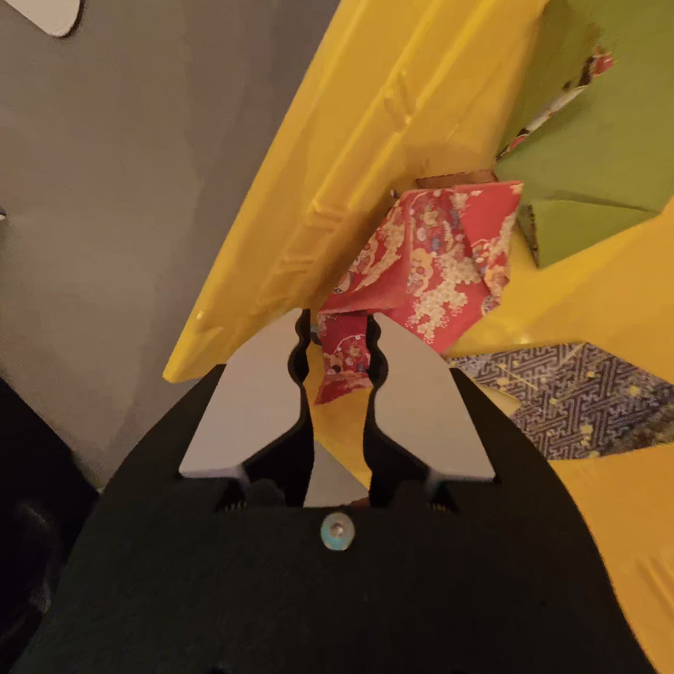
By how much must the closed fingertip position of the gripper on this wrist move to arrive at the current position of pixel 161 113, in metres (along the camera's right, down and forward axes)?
(-0.126, -0.149, 0.059)

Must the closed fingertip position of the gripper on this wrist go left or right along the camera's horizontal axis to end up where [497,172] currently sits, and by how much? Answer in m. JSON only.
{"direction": "right", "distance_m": 0.078}

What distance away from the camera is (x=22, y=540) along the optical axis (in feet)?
1.029

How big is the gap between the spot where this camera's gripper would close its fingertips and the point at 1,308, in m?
0.454

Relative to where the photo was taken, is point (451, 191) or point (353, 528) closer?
point (353, 528)

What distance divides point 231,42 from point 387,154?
0.491ft

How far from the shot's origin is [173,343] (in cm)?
26.0

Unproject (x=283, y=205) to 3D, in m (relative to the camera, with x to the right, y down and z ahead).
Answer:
(-0.018, -0.043, 0.092)

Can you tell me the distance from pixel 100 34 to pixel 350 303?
272 mm

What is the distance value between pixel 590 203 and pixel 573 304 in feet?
0.160

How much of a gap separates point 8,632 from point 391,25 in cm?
60.6

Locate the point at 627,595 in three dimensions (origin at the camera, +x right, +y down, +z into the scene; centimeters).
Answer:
(11.7, 10.5, 11.5)

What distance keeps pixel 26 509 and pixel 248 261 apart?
0.445 metres

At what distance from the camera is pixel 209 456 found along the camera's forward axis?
6.5 cm

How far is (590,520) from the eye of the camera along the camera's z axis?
0.465 feet

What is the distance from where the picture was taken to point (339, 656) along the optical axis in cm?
3.7

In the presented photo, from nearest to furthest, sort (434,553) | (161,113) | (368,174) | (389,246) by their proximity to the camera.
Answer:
(434,553) < (368,174) < (389,246) < (161,113)

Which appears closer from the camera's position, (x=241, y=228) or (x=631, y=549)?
(x=241, y=228)

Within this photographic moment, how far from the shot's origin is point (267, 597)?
1.65 inches

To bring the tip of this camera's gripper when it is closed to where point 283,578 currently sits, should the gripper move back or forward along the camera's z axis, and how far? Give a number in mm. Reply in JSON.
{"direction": "back", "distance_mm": 99}

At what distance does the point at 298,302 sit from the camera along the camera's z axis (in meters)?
0.156

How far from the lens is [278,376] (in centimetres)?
8.7

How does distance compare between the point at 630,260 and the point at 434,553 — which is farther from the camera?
the point at 630,260

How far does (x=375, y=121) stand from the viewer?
94 millimetres

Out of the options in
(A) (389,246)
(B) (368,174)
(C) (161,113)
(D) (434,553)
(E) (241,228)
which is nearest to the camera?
(D) (434,553)

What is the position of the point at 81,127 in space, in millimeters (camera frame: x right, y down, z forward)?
(-208, -170, 230)

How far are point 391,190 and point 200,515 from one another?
0.477ft
